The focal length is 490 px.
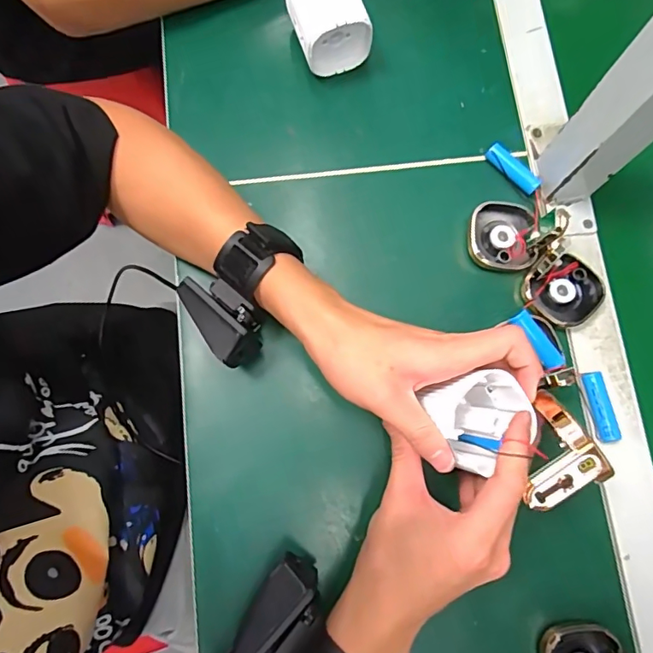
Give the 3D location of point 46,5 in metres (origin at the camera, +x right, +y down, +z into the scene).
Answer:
(-0.229, -0.262, 0.403)

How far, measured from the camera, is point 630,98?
0.940 feet

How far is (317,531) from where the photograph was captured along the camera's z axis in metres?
0.358

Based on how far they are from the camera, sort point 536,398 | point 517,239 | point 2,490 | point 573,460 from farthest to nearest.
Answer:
point 517,239, point 2,490, point 536,398, point 573,460

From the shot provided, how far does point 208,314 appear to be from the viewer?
34.1 cm

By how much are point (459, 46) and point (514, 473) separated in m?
0.365

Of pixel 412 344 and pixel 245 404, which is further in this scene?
pixel 245 404

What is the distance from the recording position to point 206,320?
34.2 centimetres

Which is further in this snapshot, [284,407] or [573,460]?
[284,407]

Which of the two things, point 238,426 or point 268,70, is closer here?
point 238,426

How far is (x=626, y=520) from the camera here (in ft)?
1.176

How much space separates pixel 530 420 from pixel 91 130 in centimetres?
33.4

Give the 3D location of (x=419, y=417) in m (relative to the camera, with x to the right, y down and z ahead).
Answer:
(0.053, 0.052, 0.280)

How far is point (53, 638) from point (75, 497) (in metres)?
0.105

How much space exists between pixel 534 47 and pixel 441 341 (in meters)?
0.315

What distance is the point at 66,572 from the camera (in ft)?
1.118

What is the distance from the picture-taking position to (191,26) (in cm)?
43.4

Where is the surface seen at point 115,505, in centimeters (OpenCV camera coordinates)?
(-18.7, 15.9, 43.8)

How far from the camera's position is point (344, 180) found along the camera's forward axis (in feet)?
1.343

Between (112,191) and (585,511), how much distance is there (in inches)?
16.52

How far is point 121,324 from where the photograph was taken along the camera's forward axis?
53.5 cm

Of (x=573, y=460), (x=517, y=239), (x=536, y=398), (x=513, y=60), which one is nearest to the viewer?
(x=573, y=460)

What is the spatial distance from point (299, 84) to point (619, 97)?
0.803ft
